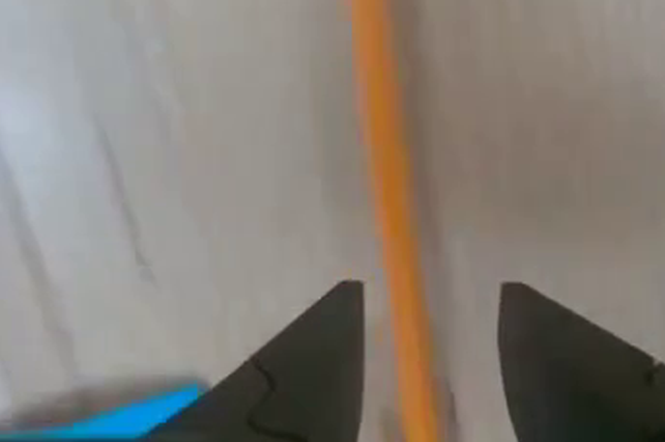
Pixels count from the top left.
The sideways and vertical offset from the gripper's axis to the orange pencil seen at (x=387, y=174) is 10 millimeters left and 18 millimeters up.
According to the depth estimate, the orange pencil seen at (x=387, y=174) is 127 millimeters from the camera.
